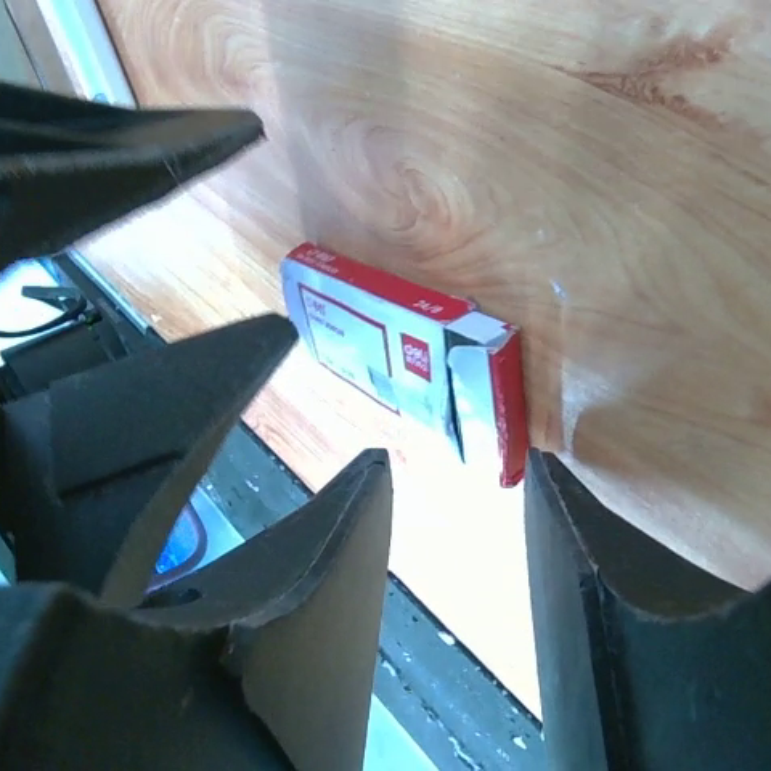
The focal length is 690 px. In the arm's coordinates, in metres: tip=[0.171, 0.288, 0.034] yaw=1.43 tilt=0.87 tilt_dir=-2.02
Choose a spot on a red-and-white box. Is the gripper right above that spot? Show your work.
Red-and-white box: at (400, 336)
Going straight down, the gripper lands at: (478, 435)
Error right in the picture ≈ -0.024 m
Error up in the picture ≈ 0.017 m
Picture right, in the arm's axes = (cos(yaw), sin(yaw)) = (cos(1.43), sin(1.43)) = (0.140, 0.990)
Picture up, in the arm's axes = (-sin(yaw), cos(yaw)) = (-0.990, 0.140)
Move = error right × picture right + error up × picture up = -0.024 × (0.140, 0.990) + 0.017 × (-0.990, 0.140) = (-0.020, -0.021) m
Goal = tip + move = (0.171, 0.288) + (-0.020, -0.021) = (0.151, 0.267) m
Length of the move = √((-0.020)² + (-0.021)²) = 0.029 m
Lined up (within 0.02 m)? 0.029 ≥ 0.02, so no
